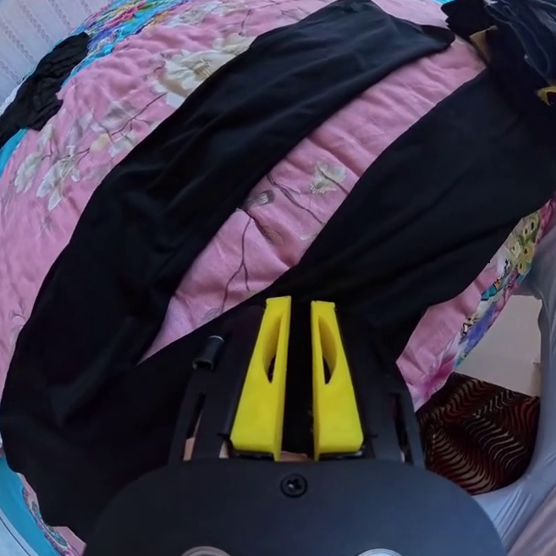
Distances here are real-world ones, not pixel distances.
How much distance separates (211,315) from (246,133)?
180 millimetres

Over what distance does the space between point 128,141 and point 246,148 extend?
0.193 m

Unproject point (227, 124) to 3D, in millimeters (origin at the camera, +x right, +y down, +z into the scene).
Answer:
(-56, -159, 219)

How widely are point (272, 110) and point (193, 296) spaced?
20.6 centimetres

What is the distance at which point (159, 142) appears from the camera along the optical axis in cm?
24.0

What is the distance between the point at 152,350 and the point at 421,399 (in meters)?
0.313

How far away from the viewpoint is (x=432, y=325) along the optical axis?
19.1 cm

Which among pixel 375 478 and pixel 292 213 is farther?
pixel 292 213

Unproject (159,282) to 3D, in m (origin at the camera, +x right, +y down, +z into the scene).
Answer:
(-0.103, 0.002, 0.195)

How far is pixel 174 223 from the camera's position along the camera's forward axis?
8.18 inches

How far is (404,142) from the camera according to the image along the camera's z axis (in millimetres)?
211

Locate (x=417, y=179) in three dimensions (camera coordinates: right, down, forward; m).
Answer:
(0.140, -0.104, 0.207)

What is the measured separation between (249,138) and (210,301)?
162 millimetres

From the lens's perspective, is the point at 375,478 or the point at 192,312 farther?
the point at 192,312

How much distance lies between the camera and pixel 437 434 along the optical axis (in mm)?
352

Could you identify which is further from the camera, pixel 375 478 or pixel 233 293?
pixel 233 293

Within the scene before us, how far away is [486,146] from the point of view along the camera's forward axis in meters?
0.199

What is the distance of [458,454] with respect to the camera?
27.2cm

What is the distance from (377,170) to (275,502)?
0.839 feet

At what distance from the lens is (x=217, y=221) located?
21.4 cm

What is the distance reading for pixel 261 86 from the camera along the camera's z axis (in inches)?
8.92
